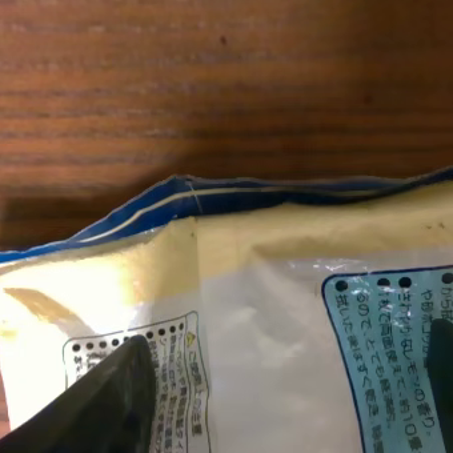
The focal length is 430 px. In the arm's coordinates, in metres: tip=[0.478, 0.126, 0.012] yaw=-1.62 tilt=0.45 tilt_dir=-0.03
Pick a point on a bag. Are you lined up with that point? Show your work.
Bag: pixel (280, 281)
Where the gripper would land: (277, 364)
Gap right in the image ≈ 0.001 m
Gap up in the image ≈ 0.019 m
Image right, in the arm's axes = (cos(yaw), sin(yaw)) = (cos(-1.62), sin(-1.62)) = (-0.049, -0.999)
Image up, in the arm's axes = (-sin(yaw), cos(yaw)) = (0.999, -0.049)
Move = gap right · image right + gap up · image up = 0.001 · (-0.049, -0.999) + 0.019 · (0.999, -0.049) = (0.019, -0.002) m
Target = tip + move = (0.478, 0.126) + (0.019, -0.002) = (0.497, 0.124) m
Length of the move = √(0.019² + (-0.002)²) = 0.019 m
Lined up (within 0.02 m)? 0.019 < 0.02, so yes
